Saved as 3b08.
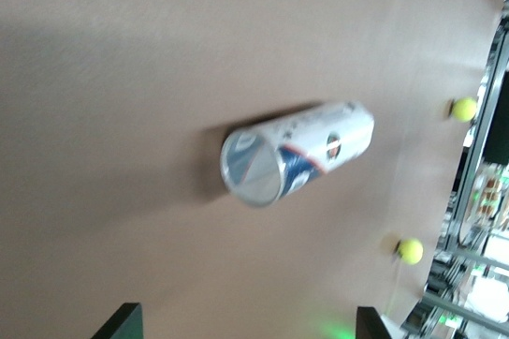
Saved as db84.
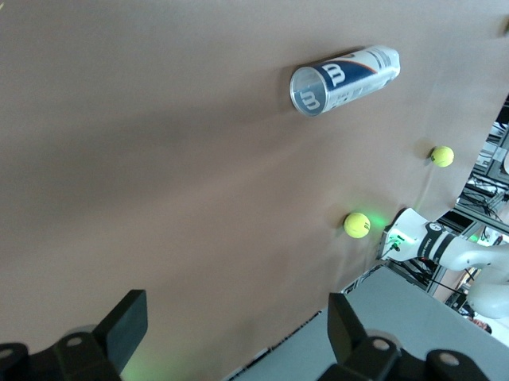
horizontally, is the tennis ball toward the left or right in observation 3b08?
Right
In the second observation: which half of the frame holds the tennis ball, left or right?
Right
